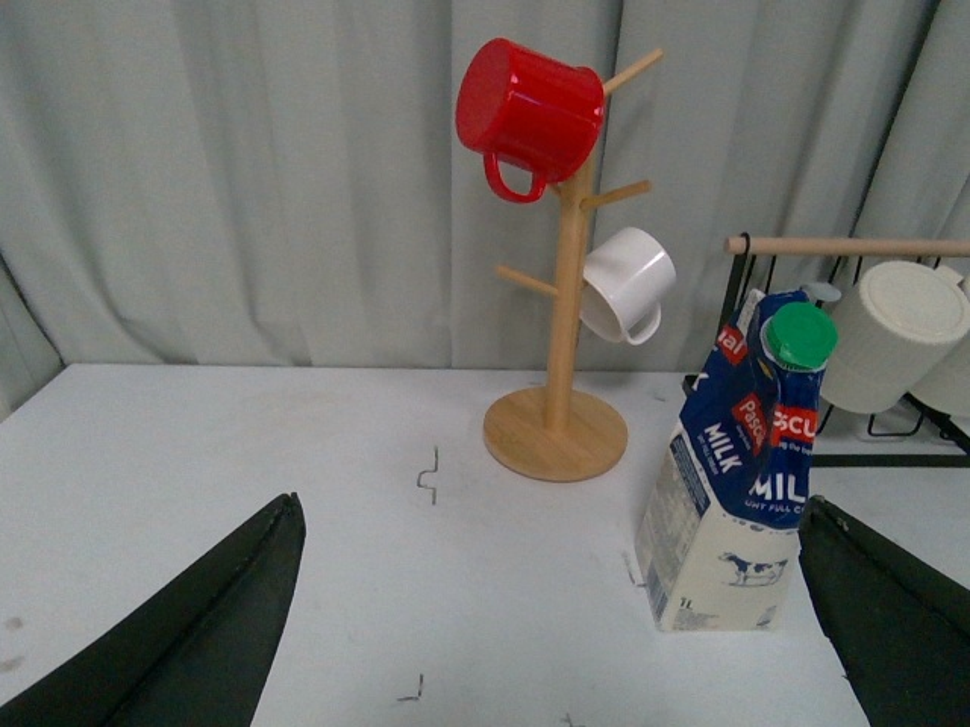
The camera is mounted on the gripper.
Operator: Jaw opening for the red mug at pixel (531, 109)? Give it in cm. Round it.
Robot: 9 cm
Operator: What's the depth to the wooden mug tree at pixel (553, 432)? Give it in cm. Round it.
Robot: 52 cm
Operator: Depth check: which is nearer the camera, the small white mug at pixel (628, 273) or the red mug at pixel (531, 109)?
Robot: the red mug
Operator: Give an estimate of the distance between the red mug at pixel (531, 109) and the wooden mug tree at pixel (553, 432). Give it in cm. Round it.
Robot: 27 cm
